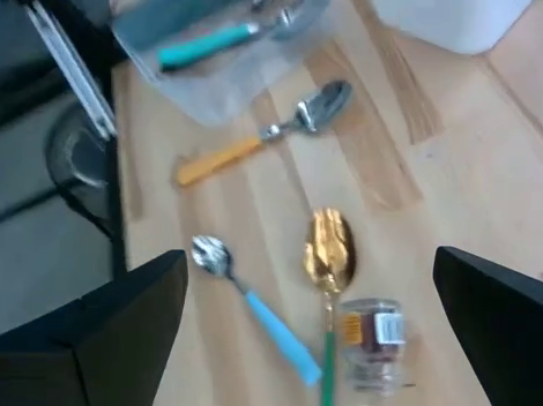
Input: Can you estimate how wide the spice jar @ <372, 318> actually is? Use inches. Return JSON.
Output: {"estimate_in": 1.5}
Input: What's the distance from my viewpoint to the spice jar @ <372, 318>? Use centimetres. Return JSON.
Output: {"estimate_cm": 23.7}
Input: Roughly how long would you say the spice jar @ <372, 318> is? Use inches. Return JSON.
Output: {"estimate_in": 2.2}
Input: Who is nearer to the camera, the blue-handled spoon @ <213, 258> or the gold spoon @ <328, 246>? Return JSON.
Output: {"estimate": "gold spoon"}
